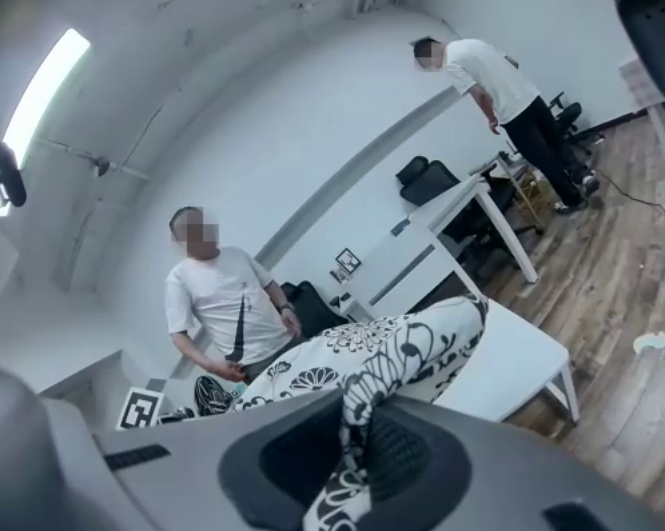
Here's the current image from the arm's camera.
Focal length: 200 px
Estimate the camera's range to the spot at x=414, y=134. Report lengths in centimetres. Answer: roughly 164.1 centimetres
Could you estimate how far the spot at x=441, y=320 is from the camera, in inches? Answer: roughly 3.5 inches
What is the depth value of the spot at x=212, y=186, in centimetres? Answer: roughly 169.6 centimetres
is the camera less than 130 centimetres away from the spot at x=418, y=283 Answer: yep
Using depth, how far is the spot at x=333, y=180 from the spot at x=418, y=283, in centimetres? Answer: roughly 134.3 centimetres
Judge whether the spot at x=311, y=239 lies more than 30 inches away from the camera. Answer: yep
